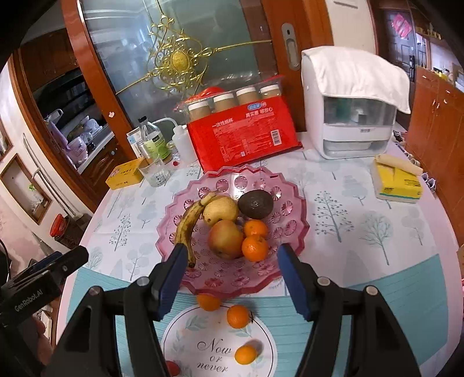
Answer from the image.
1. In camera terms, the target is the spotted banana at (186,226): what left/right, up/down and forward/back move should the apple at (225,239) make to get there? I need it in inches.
2.9 in to the left, 0.6 in up, 1.4 in forward
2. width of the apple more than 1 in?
Yes
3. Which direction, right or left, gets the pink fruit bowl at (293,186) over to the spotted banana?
Left
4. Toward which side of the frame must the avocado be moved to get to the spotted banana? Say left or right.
Left
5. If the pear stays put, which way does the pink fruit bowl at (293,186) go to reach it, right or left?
Left
